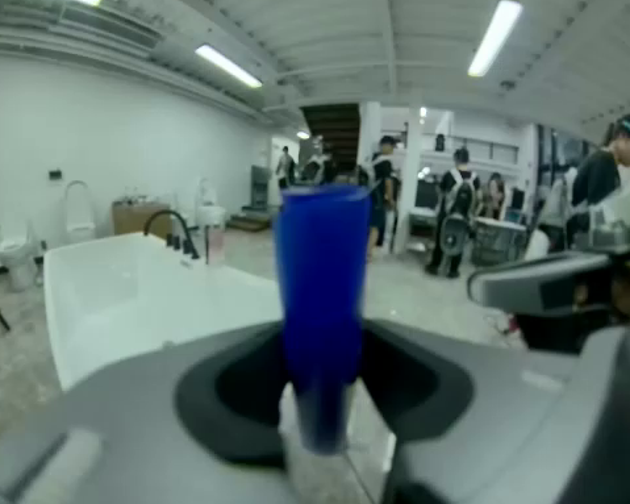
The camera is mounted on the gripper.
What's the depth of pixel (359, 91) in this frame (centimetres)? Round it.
277 cm
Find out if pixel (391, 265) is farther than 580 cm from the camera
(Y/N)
N
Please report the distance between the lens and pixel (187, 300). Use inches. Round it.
39 in
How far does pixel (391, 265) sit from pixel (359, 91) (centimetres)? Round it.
303 cm
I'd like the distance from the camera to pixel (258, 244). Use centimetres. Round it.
305 cm
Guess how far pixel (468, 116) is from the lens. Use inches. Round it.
232 in
